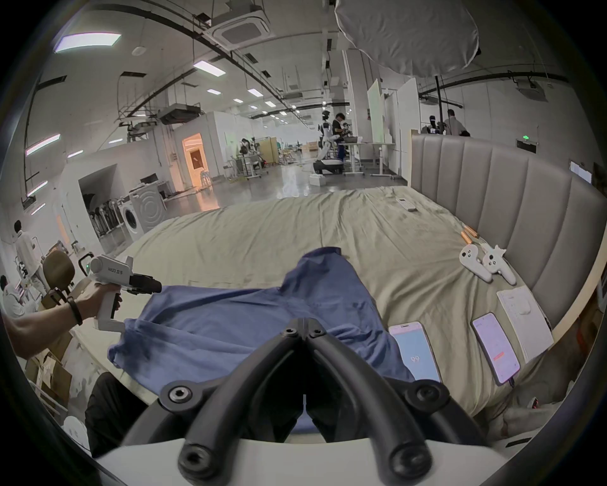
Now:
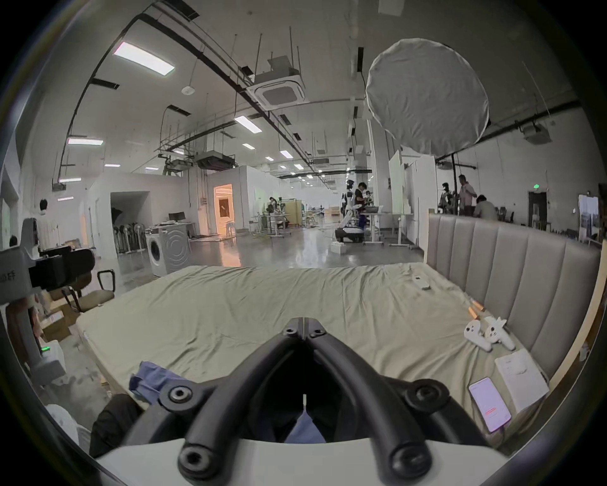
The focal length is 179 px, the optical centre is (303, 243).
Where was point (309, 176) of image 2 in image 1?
[283, 112]
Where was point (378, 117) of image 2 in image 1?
[351, 37]
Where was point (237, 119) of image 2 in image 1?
[197, 65]
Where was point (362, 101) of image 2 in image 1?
[336, 31]
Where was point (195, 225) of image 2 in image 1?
[169, 183]
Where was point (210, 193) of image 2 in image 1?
[179, 147]
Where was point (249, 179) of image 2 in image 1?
[218, 124]
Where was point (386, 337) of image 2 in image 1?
[371, 260]
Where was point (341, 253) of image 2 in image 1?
[321, 185]
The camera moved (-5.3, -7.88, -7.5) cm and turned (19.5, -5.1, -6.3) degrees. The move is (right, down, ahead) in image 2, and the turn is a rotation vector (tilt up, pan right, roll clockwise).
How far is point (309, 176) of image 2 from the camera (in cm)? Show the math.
In image 1: (283, 112)
Lens distortion: too large to triangulate
Estimated depth ≈ 762.5 cm
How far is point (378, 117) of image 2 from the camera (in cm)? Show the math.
In image 1: (351, 37)
Lens distortion: too large to triangulate
Estimated depth ≈ 102.1 cm
